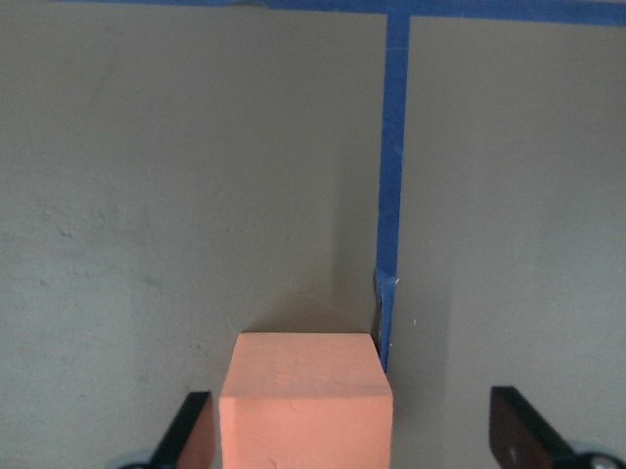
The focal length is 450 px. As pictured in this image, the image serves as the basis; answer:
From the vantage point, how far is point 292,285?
208 mm

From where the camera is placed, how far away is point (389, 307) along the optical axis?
8.29 inches

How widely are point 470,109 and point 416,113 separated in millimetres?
24

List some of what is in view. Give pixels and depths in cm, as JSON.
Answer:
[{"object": "orange block", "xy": [305, 404], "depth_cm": 15.3}]

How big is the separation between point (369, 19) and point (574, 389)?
7.84 inches

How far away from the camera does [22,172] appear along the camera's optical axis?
0.196m

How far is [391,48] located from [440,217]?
7.6 cm

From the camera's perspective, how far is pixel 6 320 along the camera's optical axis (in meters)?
0.206

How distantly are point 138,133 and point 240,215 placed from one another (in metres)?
0.055

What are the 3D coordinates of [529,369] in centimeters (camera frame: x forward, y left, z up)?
(21.9, -10.4, -6.5)

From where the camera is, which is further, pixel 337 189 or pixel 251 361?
pixel 337 189

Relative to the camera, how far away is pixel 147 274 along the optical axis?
20.5cm

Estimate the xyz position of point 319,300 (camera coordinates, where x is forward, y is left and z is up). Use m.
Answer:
(0.209, -0.002, -0.030)

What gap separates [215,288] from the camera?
207mm

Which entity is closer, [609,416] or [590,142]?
[590,142]

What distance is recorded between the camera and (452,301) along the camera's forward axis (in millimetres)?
212

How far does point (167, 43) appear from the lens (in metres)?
0.189

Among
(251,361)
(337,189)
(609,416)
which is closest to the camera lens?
(251,361)
